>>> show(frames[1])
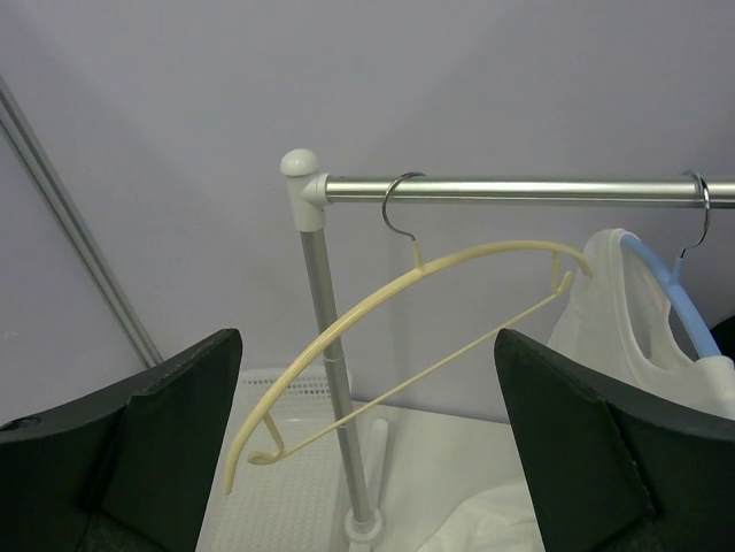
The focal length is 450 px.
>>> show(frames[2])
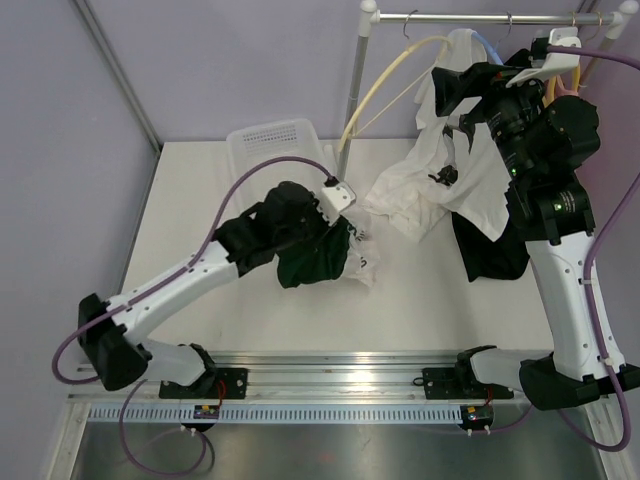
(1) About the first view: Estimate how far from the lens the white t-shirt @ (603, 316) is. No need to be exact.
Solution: About 0.44 metres
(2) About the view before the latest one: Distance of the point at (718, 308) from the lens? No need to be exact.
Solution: About 0.54 metres
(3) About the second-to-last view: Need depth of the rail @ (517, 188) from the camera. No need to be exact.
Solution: About 0.30 metres
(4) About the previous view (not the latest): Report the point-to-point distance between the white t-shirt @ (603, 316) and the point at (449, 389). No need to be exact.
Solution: About 0.38 metres
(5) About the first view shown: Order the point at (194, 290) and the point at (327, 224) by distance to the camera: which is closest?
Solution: The point at (327, 224)
